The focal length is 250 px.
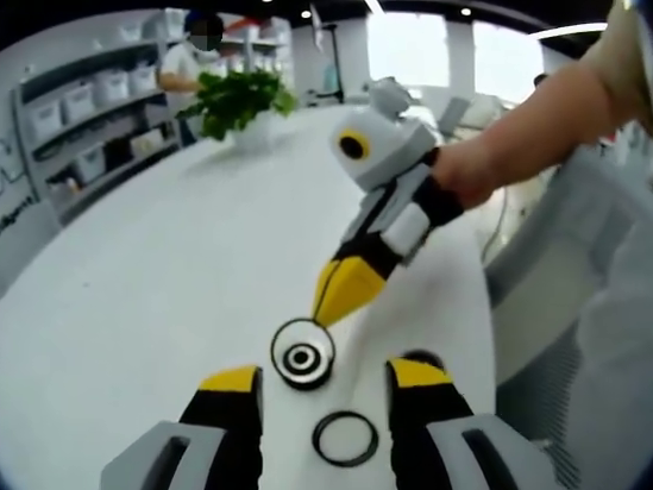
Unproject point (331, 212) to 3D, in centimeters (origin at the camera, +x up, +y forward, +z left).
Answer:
(5.1, 39.3, -0.8)

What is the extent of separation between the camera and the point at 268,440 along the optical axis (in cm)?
14.3

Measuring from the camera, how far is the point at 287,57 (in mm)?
3384

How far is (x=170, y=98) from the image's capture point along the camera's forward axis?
4.879 ft

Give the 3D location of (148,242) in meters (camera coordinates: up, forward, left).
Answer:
(0.007, 0.382, 0.328)

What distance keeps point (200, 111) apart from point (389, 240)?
2.476ft

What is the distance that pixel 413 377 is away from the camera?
0.088 metres

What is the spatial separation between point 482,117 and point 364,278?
537.4 cm

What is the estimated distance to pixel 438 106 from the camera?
13.275ft

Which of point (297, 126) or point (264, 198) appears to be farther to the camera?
point (297, 126)

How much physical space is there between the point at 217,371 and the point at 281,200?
1.046 feet

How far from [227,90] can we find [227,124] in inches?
4.18

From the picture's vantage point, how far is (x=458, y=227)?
334 mm

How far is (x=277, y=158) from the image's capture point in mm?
654

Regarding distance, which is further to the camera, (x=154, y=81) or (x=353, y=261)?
(x=154, y=81)

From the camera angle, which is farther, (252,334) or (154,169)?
(154,169)

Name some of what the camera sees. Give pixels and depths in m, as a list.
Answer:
- wheel [302, 357]: 0.185 m

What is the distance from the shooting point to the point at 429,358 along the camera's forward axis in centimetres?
16.9
